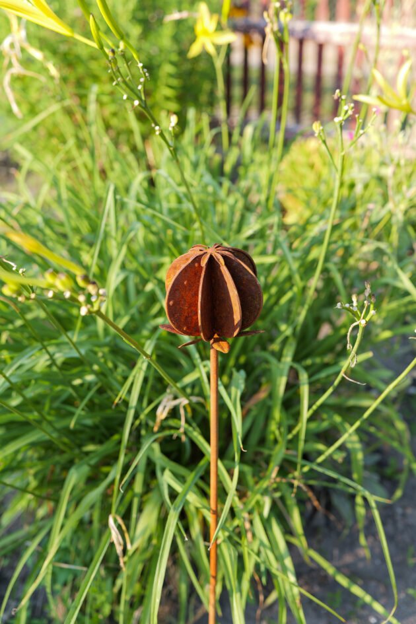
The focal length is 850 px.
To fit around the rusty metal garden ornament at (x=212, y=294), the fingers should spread 10 cm.
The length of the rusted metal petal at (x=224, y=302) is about 9 cm.
